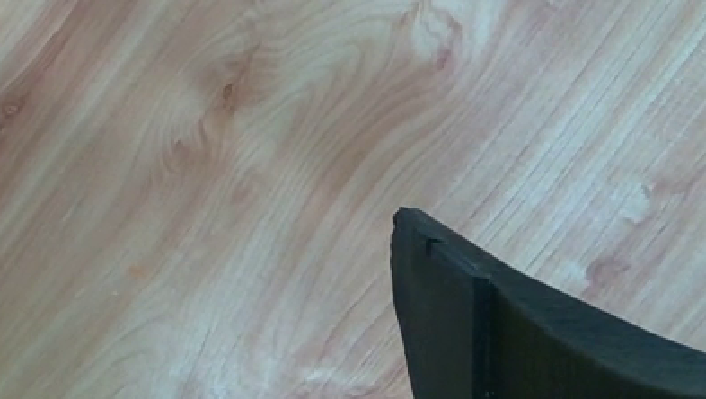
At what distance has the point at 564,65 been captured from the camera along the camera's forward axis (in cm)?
23.1

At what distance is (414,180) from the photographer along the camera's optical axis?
0.772 ft

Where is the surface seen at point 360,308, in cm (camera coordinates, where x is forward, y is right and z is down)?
(24.1, 0.1, 3.2)

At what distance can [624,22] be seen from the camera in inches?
9.02

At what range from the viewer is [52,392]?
245mm

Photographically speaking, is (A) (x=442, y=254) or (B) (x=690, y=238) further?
(B) (x=690, y=238)

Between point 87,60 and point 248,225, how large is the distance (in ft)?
0.237

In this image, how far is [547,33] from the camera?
0.753 feet

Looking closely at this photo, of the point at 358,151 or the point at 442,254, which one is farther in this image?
the point at 358,151

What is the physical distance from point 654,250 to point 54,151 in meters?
0.180

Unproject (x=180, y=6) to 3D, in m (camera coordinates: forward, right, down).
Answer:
(0.227, -0.052, -0.059)

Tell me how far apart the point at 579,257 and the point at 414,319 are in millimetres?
112

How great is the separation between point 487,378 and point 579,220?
0.142m

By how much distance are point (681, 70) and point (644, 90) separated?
11 millimetres

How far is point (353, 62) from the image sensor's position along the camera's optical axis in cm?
23.0

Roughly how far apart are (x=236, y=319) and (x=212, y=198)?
0.038 m

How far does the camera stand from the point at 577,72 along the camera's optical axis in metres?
0.231

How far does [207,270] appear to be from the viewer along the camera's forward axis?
23.9 cm

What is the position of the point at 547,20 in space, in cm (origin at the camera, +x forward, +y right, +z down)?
(22.9, 5.4, -5.1)

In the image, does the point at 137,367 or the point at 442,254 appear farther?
the point at 137,367

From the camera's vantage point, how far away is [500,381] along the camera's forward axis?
3.95 inches
